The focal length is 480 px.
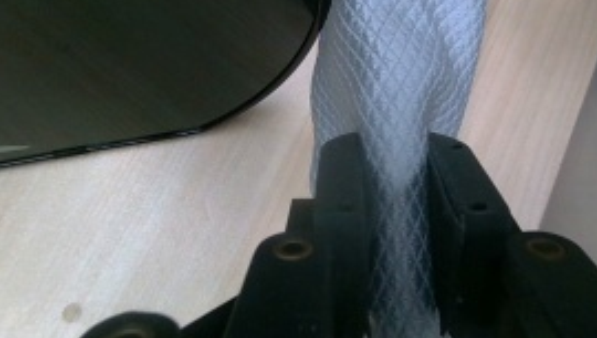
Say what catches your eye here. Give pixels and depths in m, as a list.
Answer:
- pale blue-grey waffle cloth (407, 12): 0.088 m

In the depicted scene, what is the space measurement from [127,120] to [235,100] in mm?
37

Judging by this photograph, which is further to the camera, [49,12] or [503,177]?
[503,177]

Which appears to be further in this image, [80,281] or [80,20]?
[80,281]

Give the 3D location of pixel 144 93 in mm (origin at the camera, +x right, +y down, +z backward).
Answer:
(-48, -24, -157)

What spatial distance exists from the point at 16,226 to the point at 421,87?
16.4 cm

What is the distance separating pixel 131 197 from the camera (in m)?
0.189

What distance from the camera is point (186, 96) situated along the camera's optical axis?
6.46 inches

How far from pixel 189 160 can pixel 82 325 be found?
7.0cm

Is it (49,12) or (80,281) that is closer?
(49,12)

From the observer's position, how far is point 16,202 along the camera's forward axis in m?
0.187

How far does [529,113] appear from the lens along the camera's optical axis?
0.654 feet

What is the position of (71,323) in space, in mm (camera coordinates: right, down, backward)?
(-80, 55, -183)

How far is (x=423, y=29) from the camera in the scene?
0.089 m

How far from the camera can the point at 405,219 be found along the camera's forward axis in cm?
8.5

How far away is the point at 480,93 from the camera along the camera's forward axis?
19.9 cm

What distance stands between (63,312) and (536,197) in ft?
0.619

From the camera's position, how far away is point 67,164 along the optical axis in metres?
0.189
